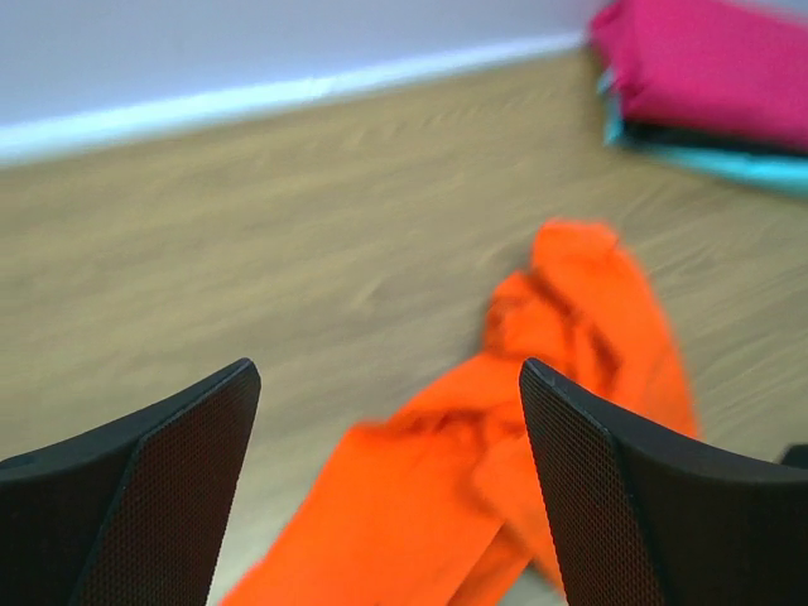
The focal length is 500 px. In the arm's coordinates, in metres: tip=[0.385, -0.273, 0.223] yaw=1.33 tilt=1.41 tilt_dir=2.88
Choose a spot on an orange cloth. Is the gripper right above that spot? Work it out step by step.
Orange cloth: pixel (422, 514)
Where the gripper would land: (371, 491)
Error right in the picture ≈ 0.032 m
Error up in the picture ≈ -0.015 m
Picture right, in the arm's axes = (cos(yaw), sin(yaw)) = (cos(1.33), sin(1.33)) = (0.238, 0.971)
Picture up, in the arm's axes = (-sin(yaw), cos(yaw)) = (-0.971, 0.238)
Move = error right * picture right + error up * picture up = 0.032 * (0.238, 0.971) + (-0.015) * (-0.971, 0.238) = (0.022, 0.028) m
New position = tip + move = (0.385, -0.273) + (0.022, 0.028) = (0.407, -0.245) m
Length of the move = sqrt(0.022^2 + 0.028^2) = 0.036 m
Lined up (within 0.02 m)? 0.036 >= 0.02, so no
